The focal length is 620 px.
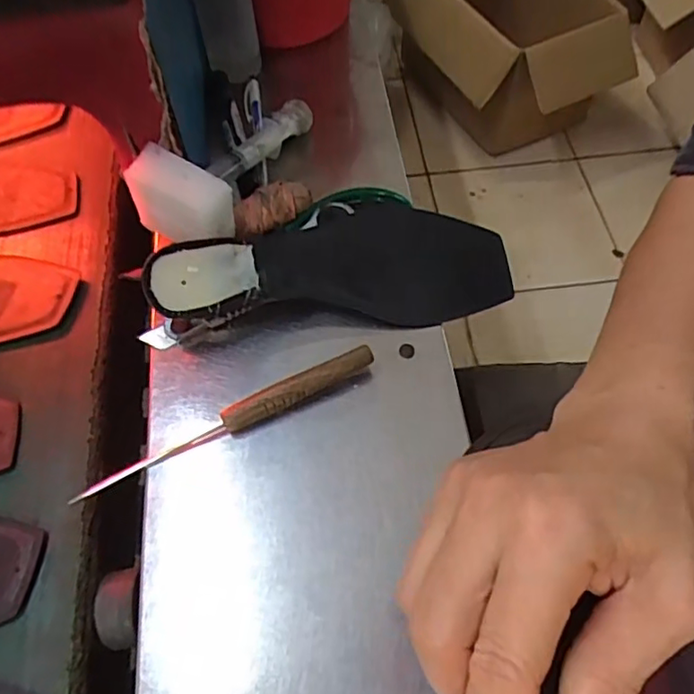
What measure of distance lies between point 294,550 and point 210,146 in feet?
1.128

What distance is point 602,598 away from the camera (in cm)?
19.4

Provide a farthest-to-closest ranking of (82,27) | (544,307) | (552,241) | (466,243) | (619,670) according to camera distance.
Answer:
(552,241)
(544,307)
(466,243)
(82,27)
(619,670)

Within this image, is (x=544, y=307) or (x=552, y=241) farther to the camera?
(x=552, y=241)

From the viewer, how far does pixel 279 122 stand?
1.623 feet

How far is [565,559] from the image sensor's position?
0.175m

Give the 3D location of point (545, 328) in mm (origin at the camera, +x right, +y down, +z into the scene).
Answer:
(450, -42, 1397)

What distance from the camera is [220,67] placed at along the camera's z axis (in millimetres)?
547

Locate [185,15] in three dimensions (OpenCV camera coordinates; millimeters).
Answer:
(-132, -269, 501)

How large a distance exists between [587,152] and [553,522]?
1668 millimetres

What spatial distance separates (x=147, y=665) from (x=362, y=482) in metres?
0.148

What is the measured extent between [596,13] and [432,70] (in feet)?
1.581

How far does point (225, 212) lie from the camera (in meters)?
0.398

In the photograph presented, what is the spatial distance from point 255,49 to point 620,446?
50.2 cm

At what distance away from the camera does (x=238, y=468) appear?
368 mm

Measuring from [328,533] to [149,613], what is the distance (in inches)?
4.09

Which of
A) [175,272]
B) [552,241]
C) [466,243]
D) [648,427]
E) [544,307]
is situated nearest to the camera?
[648,427]

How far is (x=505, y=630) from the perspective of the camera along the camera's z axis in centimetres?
17.6

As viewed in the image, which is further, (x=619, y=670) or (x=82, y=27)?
(x=82, y=27)

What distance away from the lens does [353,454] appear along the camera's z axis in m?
0.376

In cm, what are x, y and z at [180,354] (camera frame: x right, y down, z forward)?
(-11.1, 0.5, 41.2)

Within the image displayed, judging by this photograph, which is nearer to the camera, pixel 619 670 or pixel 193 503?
pixel 619 670

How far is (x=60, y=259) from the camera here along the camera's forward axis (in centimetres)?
48.0
